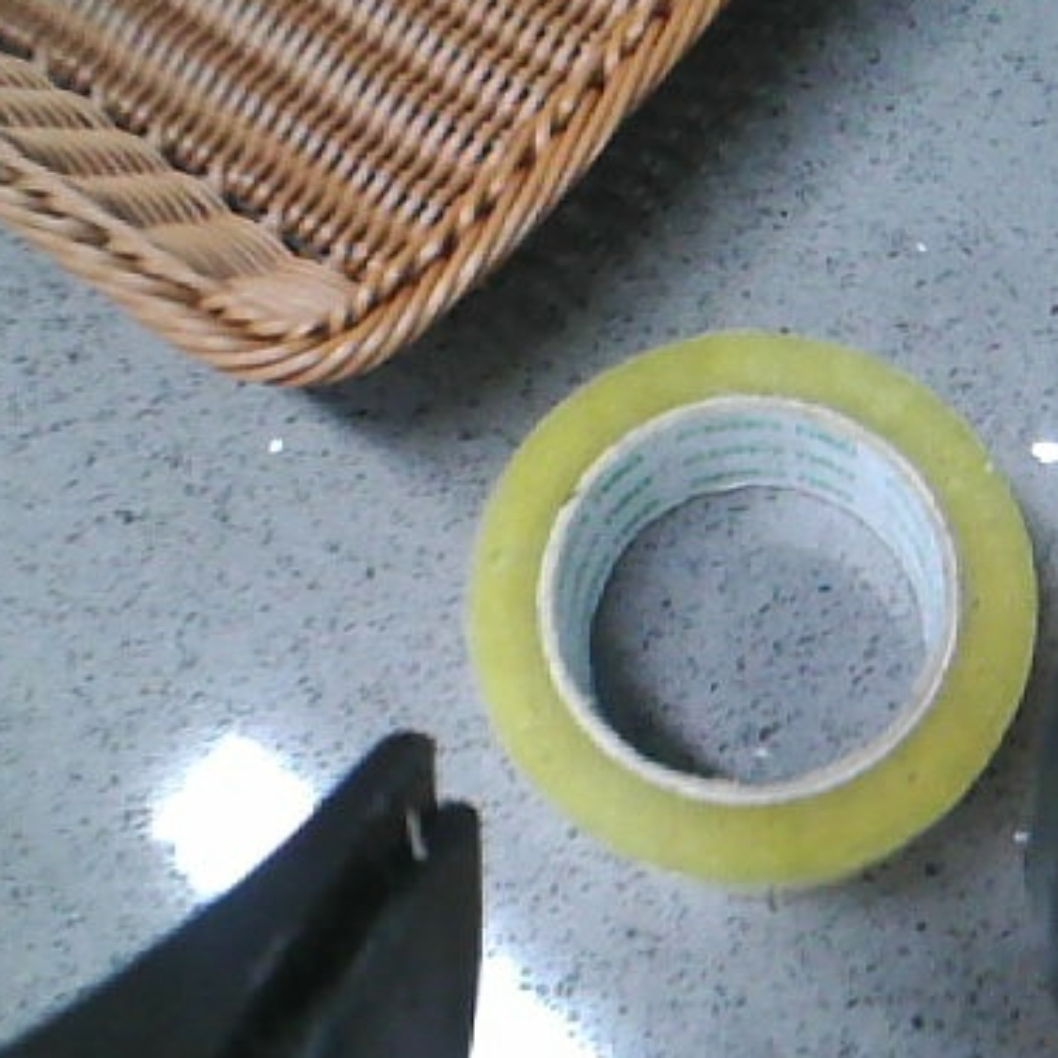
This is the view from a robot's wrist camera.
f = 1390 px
Determine the physical width of the tape.
A. 7.4 inches
B. 1.4 inches
C. 4.3 inches
D. 2.5 inches
=> C.
In this picture, how far from the camera is the tape?
A. 24.6 inches
B. 11.2 inches
C. 2.3 inches
D. 5.1 inches
=> B.
